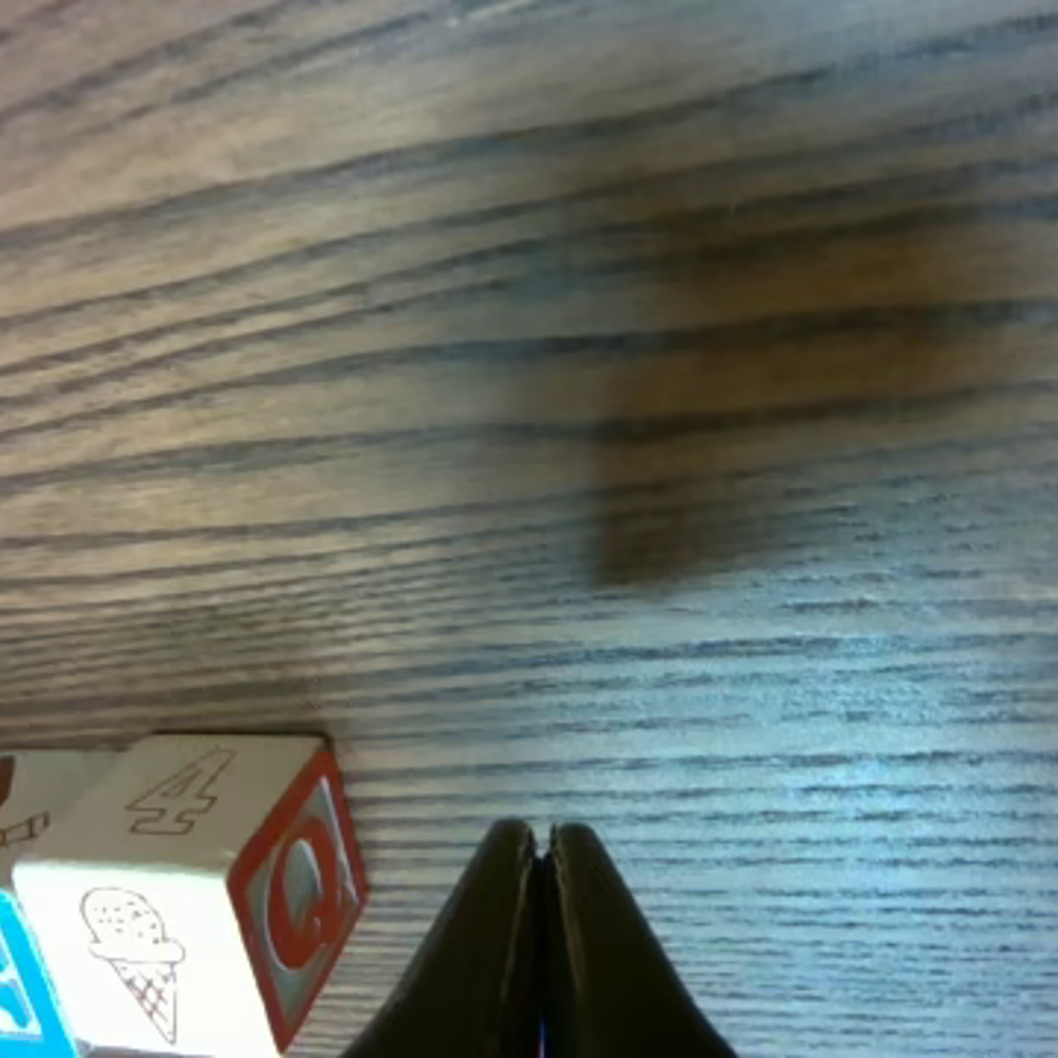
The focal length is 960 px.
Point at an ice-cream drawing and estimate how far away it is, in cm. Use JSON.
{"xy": [124, 924], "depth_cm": 11.5}
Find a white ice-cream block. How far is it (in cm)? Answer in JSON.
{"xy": [189, 883], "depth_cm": 11.0}
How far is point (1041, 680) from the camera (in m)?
0.11
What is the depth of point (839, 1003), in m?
0.13
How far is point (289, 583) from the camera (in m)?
0.13
